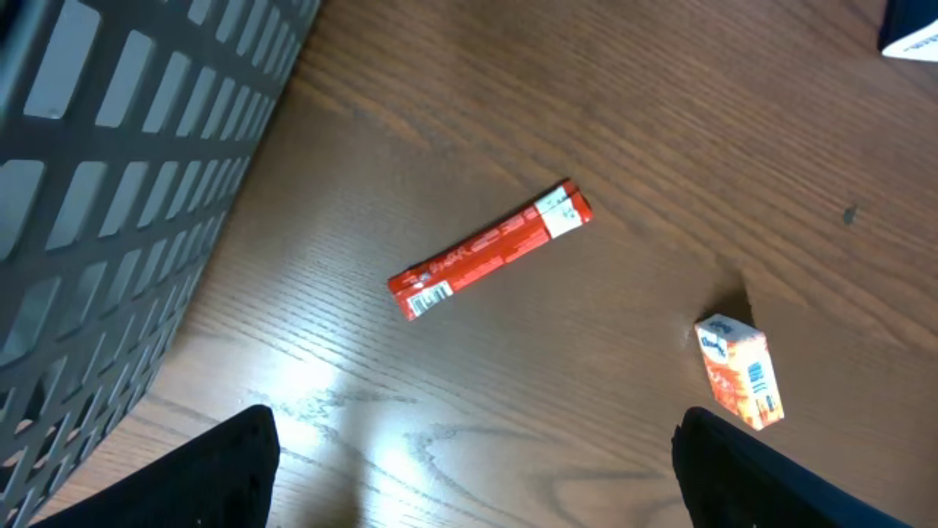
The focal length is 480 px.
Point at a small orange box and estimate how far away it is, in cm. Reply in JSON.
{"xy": [735, 346], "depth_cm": 34.0}
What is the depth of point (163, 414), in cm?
35.6
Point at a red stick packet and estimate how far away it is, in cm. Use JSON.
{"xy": [559, 211], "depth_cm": 35.3}
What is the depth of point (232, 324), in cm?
35.0
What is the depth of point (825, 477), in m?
0.432
